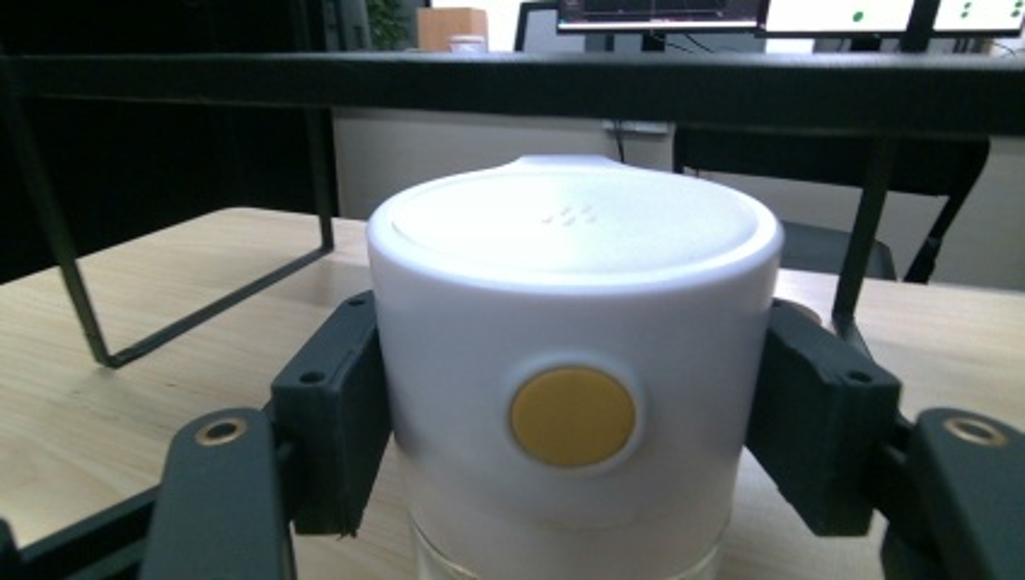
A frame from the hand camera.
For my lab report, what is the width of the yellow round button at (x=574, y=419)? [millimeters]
Something like 15 millimeters.
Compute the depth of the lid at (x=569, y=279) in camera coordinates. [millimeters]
Approximately 58 millimeters.
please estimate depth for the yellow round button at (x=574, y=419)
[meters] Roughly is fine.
About 0.06 meters from the camera.
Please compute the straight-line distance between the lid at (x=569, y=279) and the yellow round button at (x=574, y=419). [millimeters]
17 millimeters or so.
